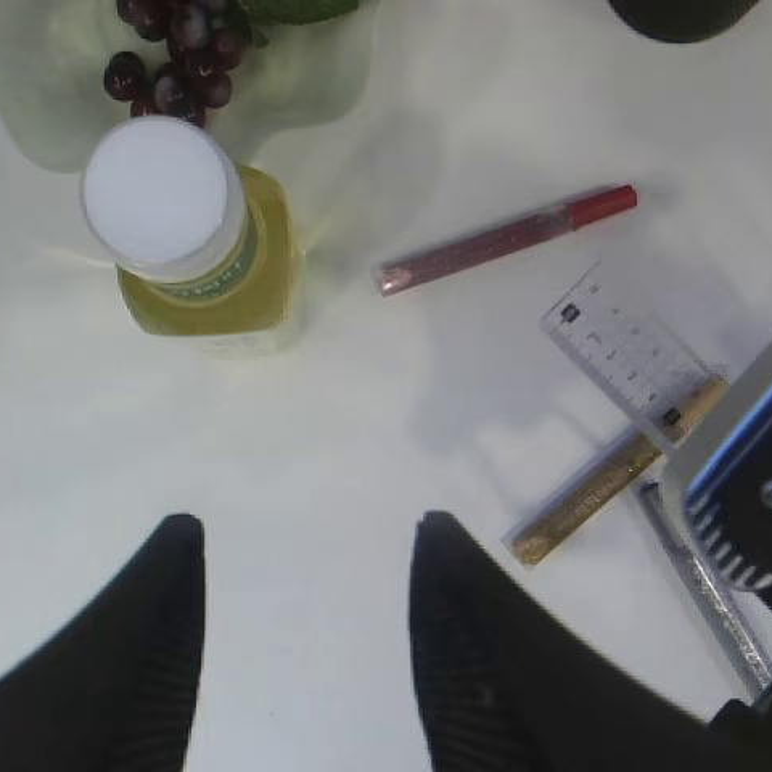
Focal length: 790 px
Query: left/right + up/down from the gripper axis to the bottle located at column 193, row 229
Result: left by 2.8 cm; up by 3.2 cm
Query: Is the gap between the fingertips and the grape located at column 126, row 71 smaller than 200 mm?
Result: nope
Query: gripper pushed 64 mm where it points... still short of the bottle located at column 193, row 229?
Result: yep
